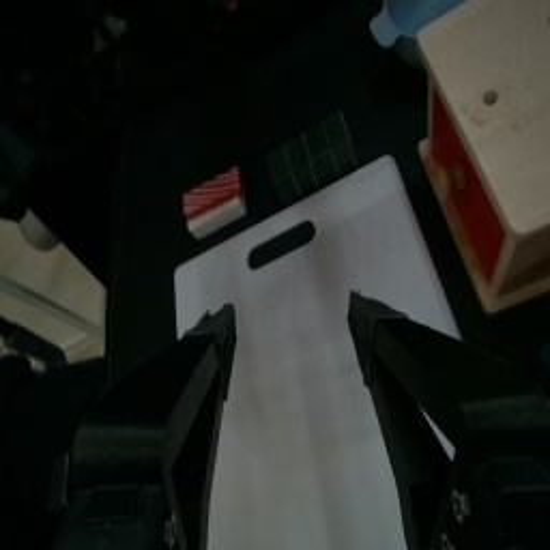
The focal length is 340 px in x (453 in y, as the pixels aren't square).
Please estimate the real-world length of the roll, taking its longest visible dimension.
Options: 5.7 inches | 3.7 inches
3.7 inches
How far back from the lens is the roll?
Options: 14.7 inches | 8.9 inches
14.7 inches
